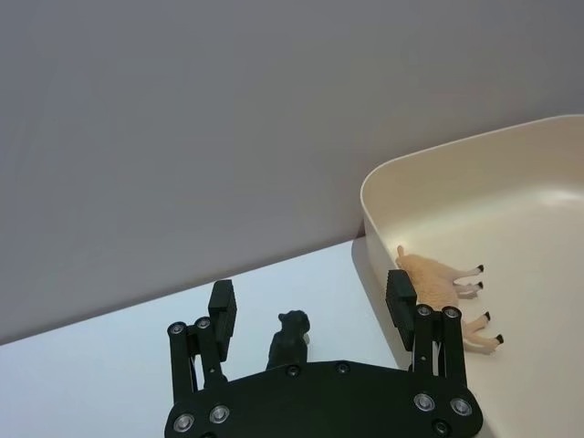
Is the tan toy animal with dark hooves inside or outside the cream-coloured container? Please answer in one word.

Inside

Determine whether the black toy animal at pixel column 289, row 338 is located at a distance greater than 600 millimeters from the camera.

No

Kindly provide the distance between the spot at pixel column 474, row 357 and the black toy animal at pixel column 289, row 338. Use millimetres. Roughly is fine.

146

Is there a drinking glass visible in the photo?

No, there is not.

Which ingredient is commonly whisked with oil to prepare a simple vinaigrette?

Vinegar

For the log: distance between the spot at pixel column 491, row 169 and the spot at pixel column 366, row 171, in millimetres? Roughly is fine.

128

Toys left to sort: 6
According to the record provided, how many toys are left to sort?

There are 6 toys left to sort.

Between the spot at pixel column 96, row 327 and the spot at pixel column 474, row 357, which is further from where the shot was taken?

spot at pixel column 96, row 327

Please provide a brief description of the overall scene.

A black two-fingered gripper extends into view above a white surface, with a plain grey wall behind it. A small dark animal figurine is visible between the fingers, and a tan toy animal with dark hooves lies in a cream-coloured container on the right.

